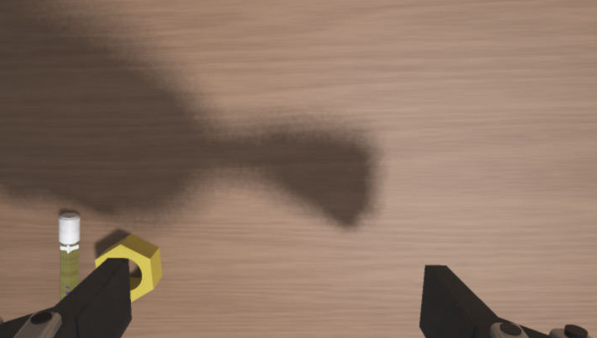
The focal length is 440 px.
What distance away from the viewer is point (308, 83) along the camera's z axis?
0.632 feet

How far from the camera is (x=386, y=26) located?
0.187 m

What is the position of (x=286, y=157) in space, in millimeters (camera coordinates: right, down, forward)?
(-6, -5, 200)

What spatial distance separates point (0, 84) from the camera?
0.634ft

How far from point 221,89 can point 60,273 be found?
116 millimetres

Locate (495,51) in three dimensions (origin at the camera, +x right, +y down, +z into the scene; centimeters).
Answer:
(8.2, -5.0, 19.0)

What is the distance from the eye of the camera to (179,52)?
0.190 m

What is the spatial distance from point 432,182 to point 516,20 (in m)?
0.075

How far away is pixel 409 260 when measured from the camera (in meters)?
0.211

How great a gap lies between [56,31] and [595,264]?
26.5cm

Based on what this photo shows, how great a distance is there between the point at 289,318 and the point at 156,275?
68 millimetres

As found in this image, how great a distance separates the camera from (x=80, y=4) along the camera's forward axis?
18.6 cm

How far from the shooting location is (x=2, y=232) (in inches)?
8.22

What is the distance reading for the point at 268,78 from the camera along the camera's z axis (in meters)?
0.192
